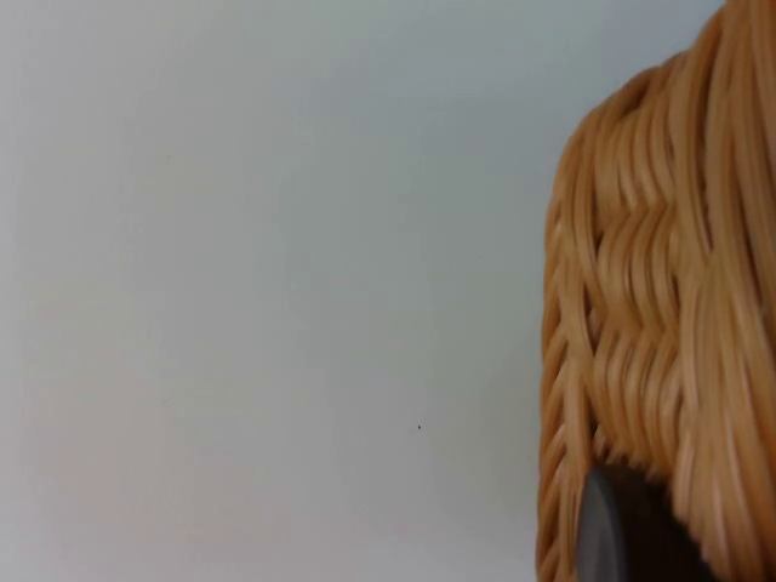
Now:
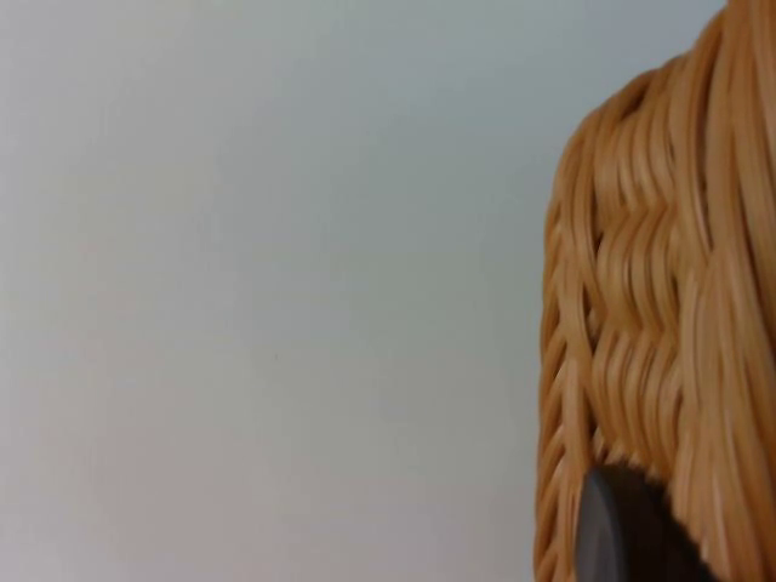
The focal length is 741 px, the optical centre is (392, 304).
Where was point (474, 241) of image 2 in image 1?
[399, 27]
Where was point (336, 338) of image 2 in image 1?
[241, 138]
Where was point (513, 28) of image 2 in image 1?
out of view
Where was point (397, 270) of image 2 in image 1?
[309, 59]
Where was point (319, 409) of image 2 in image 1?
[225, 217]
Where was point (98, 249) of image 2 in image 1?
out of view
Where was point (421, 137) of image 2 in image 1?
out of view
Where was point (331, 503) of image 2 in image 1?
[245, 319]
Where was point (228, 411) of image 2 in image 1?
[118, 219]
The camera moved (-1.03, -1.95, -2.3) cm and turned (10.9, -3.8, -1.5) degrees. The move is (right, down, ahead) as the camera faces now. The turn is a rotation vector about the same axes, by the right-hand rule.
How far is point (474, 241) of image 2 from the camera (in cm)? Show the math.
Match in image 1: (399, 27)
Lens distortion: small
Corrected for the turn = (399, 27) rotated by (-10.9, 3.8, 1.5) degrees = (452, 179)
Shift in y = 179 - 241 = -62 px
Pixels from centre = 179 - 304 = -125 px
Depth = (focal length * move down - pixels from centre * move ahead) / shift = (741 * (-1.95) - (-125) * (-2.3)) / (-62) = (-1444.95 - 287.5) / (-62) = -1732.45 / (-62) = 27.9 cm
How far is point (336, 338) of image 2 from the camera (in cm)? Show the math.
Match in image 1: (241, 138)
Lens distortion: small
Corrected for the turn = (241, 138) rotated by (-10.9, 3.8, 1.5) degrees = (297, 280)
Shift in y = 280 - 338 = -58 px
Pixels from centre = 280 - 304 = -24 px
Depth = (focal length * move down - pixels from centre * move ahead) / shift = (741 * (-1.95) - (-24) * (-2.3)) / (-58) = (-1444.95 - 55.2) / (-58) = -1500.15 / (-58) = 25.9 cm
